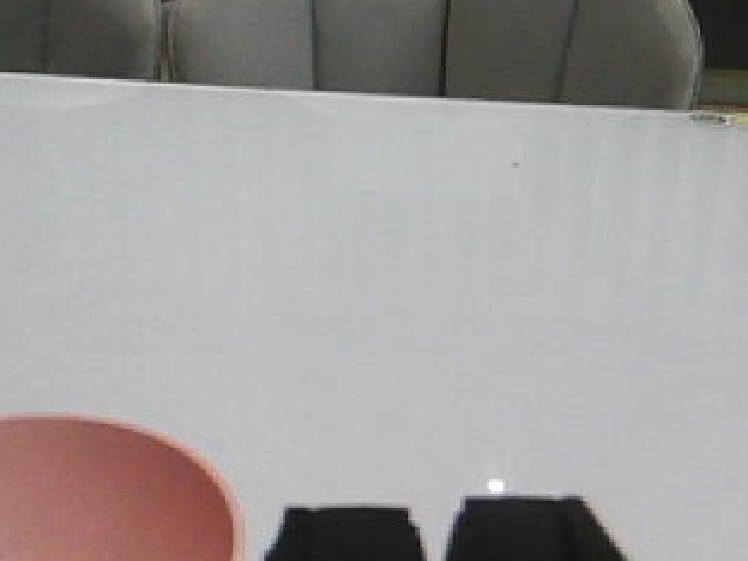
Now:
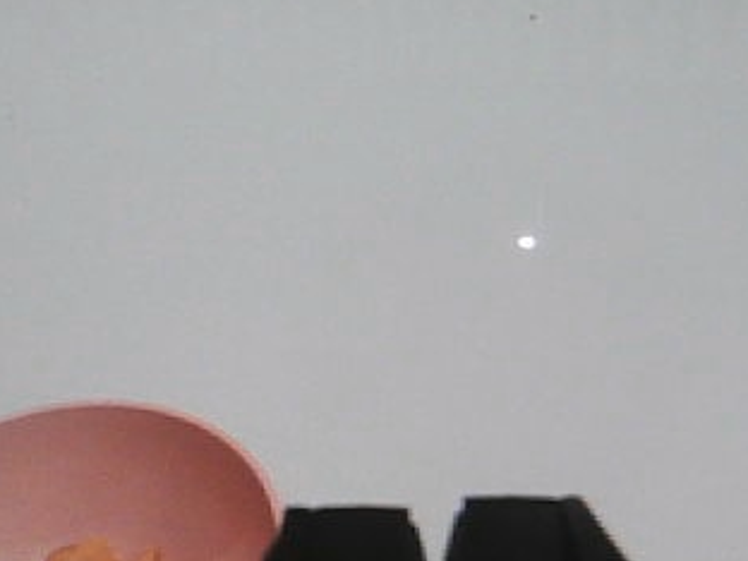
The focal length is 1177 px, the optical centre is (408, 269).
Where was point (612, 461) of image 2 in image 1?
hidden
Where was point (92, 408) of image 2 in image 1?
[50, 422]
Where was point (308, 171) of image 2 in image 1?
[288, 272]
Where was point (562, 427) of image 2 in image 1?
hidden
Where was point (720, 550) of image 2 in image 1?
out of view
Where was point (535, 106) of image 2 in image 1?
[516, 233]
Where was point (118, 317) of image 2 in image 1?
[83, 383]
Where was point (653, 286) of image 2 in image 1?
[631, 385]
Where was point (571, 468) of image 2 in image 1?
hidden
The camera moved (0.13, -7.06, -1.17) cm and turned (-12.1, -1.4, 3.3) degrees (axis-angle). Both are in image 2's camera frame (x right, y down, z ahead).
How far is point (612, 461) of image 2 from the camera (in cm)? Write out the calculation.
Match in image 1: hidden, so can't triangulate
Depth by eye ≈ 43.7 cm
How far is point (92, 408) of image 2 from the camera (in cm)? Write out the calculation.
Match in image 1: (50, 422)
Lens distortion: small
Without the rotation = (50, 422) rotated by (12.1, 1.4, -3.3) degrees = (86, 192)
Parallax in y = 192 − 408 = -216 px
Pixels from centre = 192 − 269 = -77 px
Depth = (focal length × move down − pixels from centre × move ahead) ÷ parallax = (1177 × (-7.06) − (-77) × (-1.17)) ÷ (-216) = (-8309.62 − 90.09) ÷ (-216) = -8399.71 ÷ (-216) = 38.9 cm
